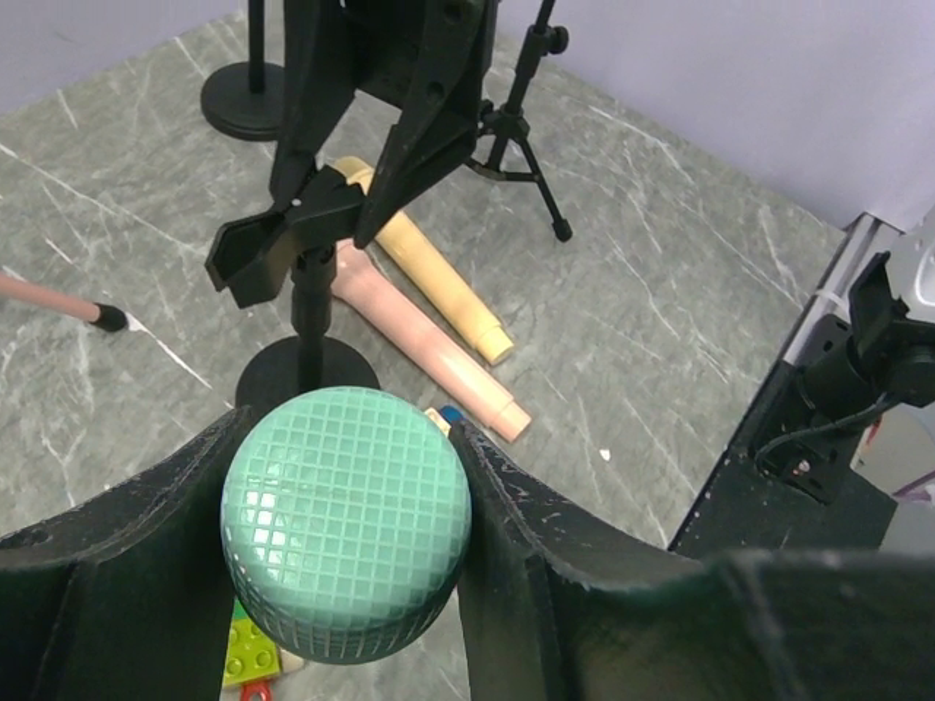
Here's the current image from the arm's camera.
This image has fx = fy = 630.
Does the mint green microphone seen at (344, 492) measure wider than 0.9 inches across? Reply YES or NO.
YES
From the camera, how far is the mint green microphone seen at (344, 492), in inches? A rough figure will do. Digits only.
4
